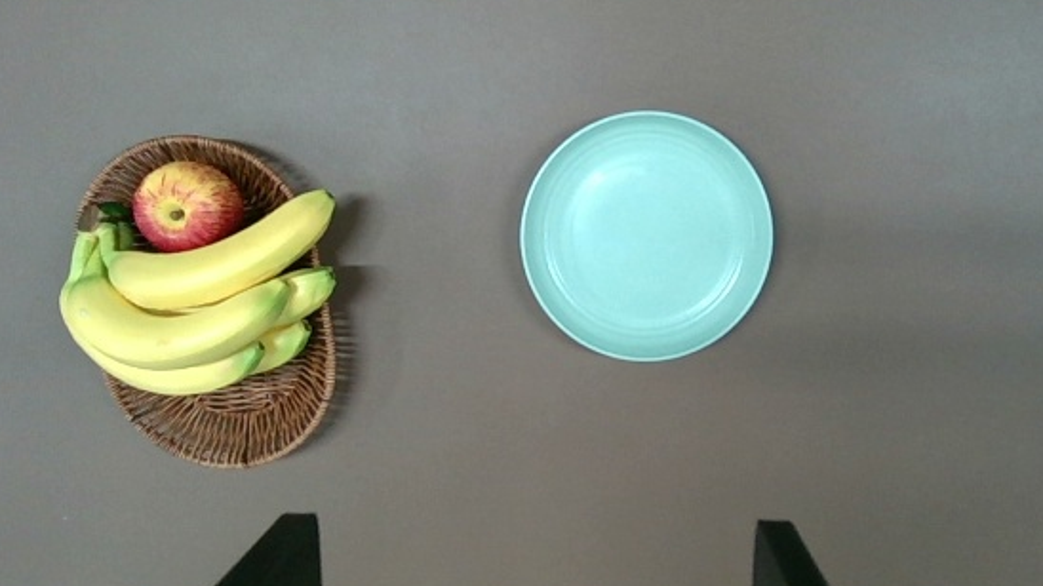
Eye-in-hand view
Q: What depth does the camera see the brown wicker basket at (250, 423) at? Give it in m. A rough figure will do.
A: The camera is 0.64 m from the brown wicker basket at (250, 423).
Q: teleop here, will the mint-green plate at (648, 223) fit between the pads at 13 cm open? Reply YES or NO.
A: NO
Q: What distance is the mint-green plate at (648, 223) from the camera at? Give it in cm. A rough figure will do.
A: 60 cm.
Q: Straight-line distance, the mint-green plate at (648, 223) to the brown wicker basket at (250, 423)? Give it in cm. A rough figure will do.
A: I'd say 39 cm.
